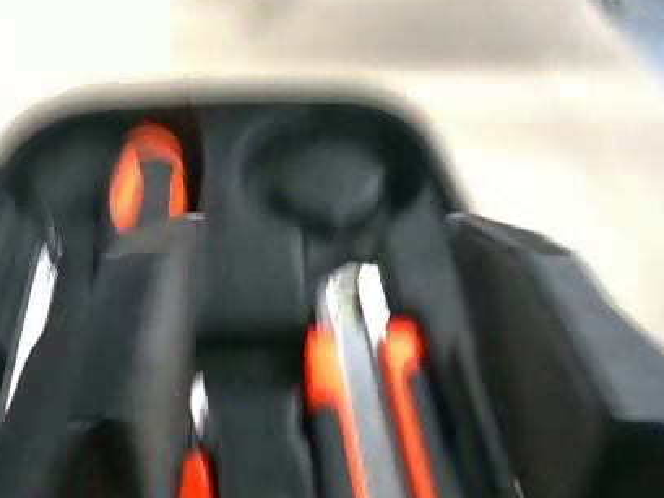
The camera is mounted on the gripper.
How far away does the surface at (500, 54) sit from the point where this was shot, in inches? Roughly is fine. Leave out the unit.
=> 11
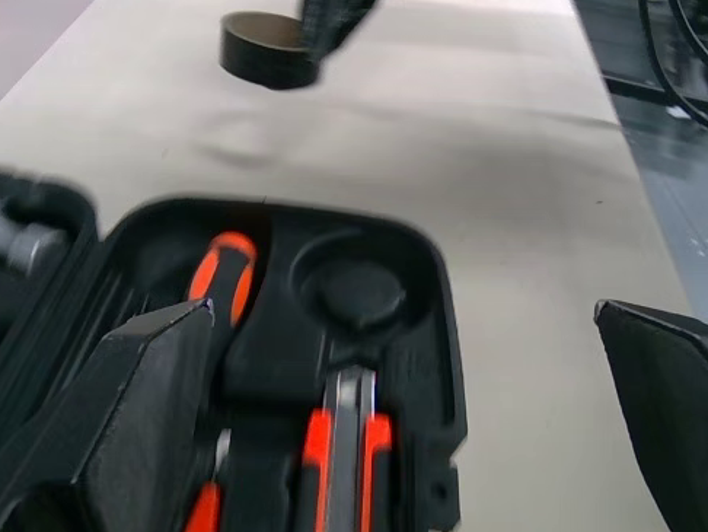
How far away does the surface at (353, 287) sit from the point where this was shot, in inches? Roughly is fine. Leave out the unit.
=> 9
